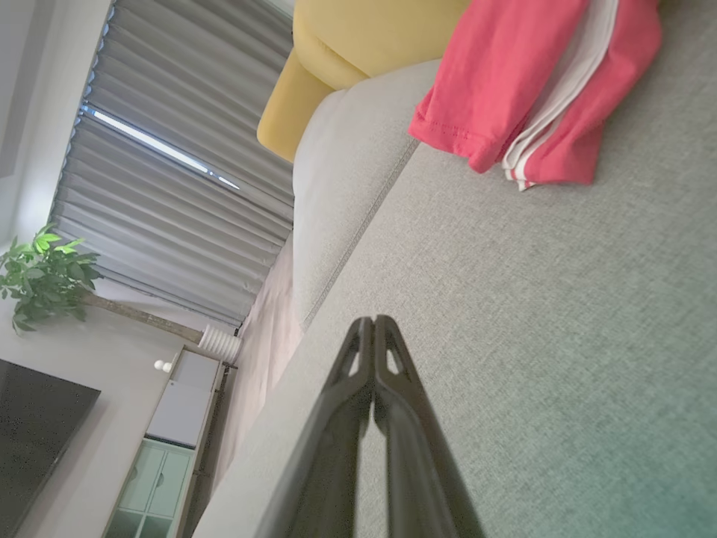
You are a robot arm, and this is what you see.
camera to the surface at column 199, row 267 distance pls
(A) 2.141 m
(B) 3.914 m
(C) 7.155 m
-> B
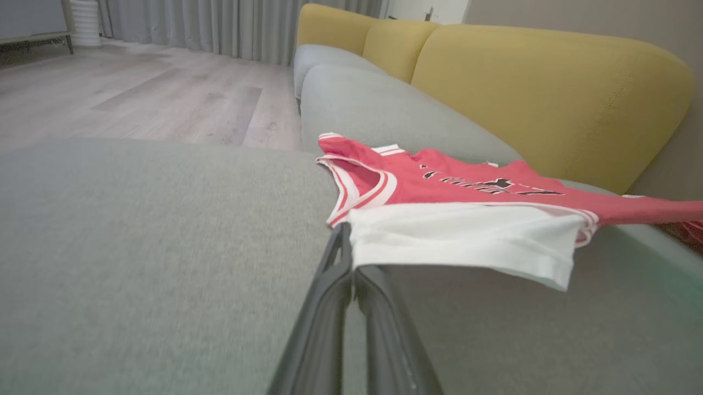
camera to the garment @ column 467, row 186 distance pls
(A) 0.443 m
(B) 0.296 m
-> B
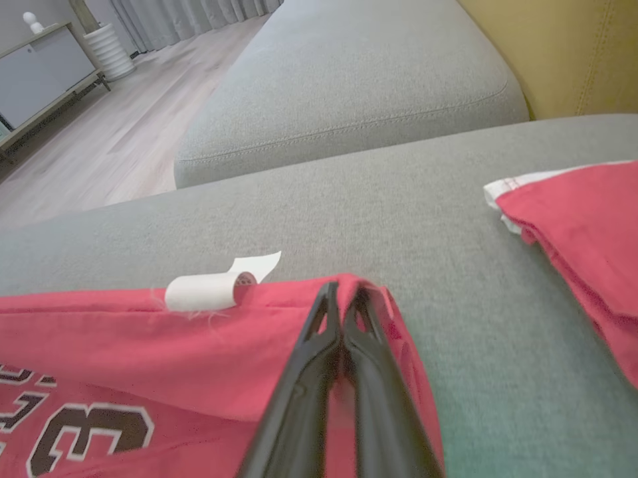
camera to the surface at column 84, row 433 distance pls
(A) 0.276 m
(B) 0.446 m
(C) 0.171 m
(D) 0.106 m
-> C
